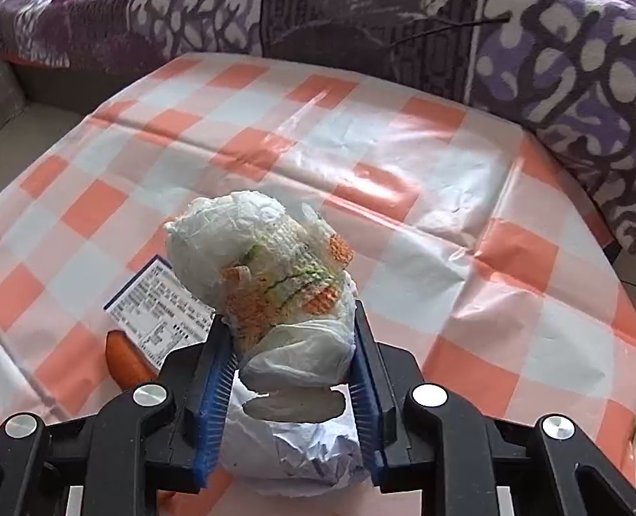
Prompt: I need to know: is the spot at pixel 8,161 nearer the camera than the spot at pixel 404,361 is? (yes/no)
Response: no

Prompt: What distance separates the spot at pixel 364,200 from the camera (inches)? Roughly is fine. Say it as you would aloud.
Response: twelve inches

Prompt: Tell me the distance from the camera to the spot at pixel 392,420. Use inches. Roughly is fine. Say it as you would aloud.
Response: three inches

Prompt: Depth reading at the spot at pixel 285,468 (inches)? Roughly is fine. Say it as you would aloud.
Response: seven inches

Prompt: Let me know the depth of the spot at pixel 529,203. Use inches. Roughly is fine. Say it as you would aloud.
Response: twelve inches

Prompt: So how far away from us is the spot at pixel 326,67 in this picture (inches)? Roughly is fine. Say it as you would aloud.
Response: eighteen inches

